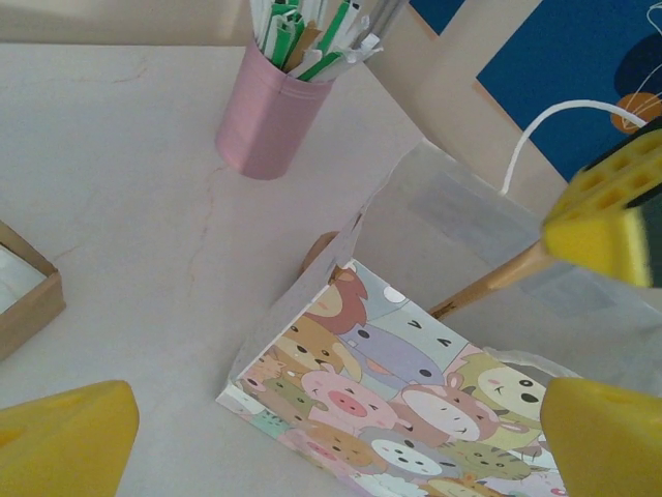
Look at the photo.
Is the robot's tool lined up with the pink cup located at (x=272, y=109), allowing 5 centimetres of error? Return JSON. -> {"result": false}
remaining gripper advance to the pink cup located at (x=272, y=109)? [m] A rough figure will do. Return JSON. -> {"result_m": 0.40}
